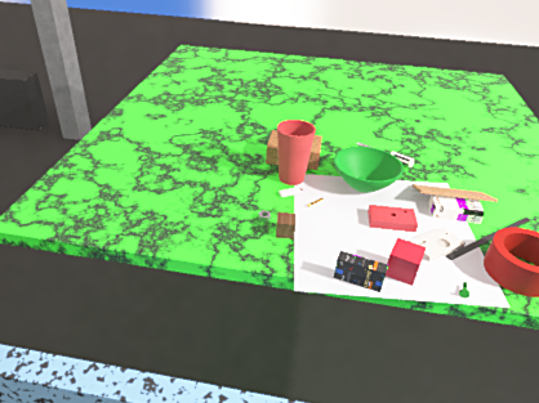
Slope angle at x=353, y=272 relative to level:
90°
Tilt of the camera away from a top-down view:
54°
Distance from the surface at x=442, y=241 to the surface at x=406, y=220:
66mm
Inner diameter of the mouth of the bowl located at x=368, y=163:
124mm
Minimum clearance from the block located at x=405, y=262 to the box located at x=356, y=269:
19mm
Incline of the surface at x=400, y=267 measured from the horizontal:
90°
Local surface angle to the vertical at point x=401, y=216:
88°
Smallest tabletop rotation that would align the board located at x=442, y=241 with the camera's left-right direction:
30°
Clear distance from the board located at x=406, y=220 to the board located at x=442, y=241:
16mm
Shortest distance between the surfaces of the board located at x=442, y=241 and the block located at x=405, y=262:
25mm
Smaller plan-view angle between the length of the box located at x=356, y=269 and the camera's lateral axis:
22°
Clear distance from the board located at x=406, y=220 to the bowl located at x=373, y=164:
34mm
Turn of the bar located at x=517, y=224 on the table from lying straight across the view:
32°
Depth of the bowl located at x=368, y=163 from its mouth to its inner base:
49mm
